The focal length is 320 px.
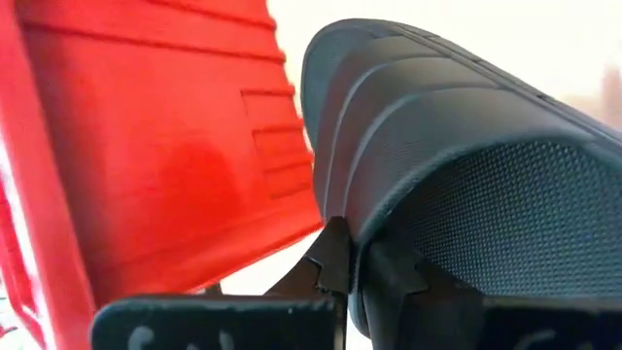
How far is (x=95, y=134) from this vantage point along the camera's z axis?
0.514 ft

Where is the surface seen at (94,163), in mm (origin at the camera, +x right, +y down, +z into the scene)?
(-108, -7, 153)

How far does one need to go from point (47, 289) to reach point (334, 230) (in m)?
0.119

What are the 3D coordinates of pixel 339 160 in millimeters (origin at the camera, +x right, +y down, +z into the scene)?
(9, -6, 110)

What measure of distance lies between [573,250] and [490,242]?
2.2 cm

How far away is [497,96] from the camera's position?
9.6 cm

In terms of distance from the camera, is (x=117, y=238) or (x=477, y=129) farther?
(x=117, y=238)

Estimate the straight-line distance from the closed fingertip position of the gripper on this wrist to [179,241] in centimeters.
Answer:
11.5

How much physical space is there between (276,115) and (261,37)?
2.75 inches

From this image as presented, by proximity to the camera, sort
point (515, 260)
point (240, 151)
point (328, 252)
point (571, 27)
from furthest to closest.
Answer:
point (240, 151) → point (571, 27) → point (515, 260) → point (328, 252)

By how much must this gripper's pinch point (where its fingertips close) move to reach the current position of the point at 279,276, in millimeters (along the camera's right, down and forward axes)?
(-50, 94, 253)

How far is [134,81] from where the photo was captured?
0.586 feet

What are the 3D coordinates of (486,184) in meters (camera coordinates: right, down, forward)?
(0.053, 0.002, 0.096)

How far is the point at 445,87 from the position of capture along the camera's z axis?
0.098 m

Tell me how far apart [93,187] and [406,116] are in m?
0.148

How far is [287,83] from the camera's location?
28.0cm

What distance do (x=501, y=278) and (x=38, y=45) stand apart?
0.217 metres

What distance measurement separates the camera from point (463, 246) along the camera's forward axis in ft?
0.340

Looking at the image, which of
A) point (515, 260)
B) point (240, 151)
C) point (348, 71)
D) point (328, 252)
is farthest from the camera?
point (240, 151)

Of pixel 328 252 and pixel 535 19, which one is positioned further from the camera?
pixel 535 19

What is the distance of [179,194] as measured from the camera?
0.186 m

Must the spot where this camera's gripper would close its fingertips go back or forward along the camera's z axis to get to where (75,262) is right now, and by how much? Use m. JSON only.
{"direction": "forward", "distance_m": 0.023}

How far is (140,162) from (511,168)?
6.81 inches

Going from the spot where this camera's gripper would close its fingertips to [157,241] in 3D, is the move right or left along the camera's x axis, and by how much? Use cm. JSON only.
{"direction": "left", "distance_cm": 9.6}

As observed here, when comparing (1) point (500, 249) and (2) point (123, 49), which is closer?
(1) point (500, 249)

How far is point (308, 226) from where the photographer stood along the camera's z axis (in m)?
0.267

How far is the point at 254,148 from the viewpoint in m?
0.235
